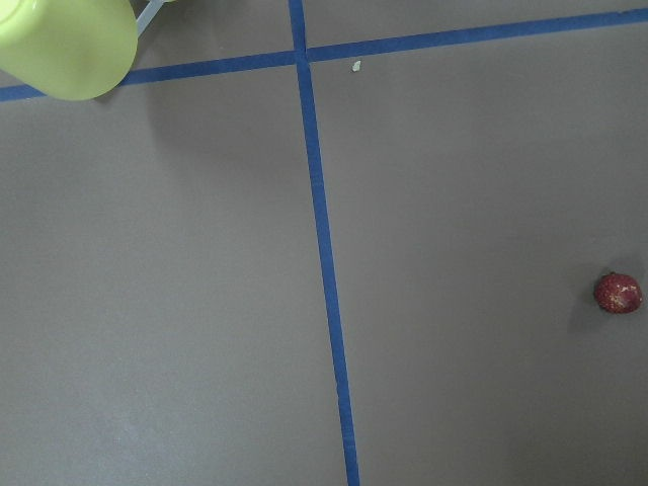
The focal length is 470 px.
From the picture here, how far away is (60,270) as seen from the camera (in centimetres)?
36.5

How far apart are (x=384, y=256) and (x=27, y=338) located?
0.949 ft

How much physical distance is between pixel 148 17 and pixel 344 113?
0.493 feet

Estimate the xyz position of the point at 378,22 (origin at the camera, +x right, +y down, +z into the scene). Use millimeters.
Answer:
(39, -162, 341)

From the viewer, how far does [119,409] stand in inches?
15.00

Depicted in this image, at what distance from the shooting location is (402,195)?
0.358 meters

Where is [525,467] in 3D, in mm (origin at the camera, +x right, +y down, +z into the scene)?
(166, 183, 388)

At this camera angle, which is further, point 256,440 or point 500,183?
point 256,440

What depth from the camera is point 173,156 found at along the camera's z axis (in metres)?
0.354

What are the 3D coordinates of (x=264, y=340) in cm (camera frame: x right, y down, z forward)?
(-4.7, 7.5, 37.3)

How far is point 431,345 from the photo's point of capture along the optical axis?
0.374 meters

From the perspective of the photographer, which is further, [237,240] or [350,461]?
[350,461]

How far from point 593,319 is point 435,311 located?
12.5 cm

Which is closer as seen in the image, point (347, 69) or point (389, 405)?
point (347, 69)

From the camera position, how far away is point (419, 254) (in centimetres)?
36.4

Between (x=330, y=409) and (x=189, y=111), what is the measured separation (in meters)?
0.256

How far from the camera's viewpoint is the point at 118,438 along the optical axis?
0.385m

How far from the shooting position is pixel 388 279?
0.367 m

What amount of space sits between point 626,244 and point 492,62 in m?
0.174

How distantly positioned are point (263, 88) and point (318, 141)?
55 mm

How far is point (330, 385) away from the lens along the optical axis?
379mm
